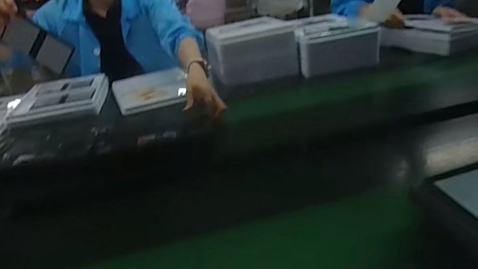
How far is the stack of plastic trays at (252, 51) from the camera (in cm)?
121.5
